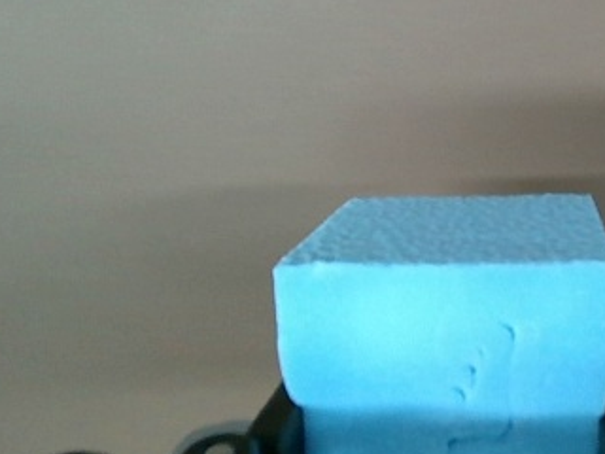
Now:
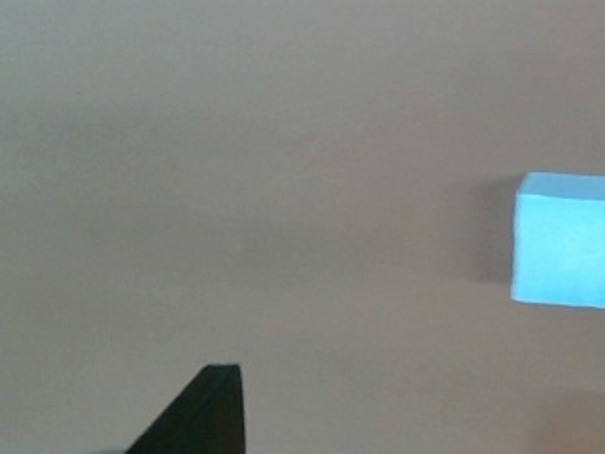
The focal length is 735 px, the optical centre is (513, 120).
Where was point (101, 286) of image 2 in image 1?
out of view
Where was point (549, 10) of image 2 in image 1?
out of view
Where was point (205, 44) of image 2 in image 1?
[411, 188]
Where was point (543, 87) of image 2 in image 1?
out of view
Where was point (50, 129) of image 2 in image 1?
[116, 369]
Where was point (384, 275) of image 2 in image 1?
out of view
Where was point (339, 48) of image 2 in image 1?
out of view
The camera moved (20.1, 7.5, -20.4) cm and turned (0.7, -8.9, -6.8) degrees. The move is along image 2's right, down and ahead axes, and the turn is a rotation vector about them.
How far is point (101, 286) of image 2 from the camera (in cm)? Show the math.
Same point in image 1: out of view, so can't triangulate
Estimated depth ≈ 50.6 cm
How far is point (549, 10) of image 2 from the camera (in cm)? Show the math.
Same point in image 1: out of view, so can't triangulate
Estimated depth ≈ 43.9 cm
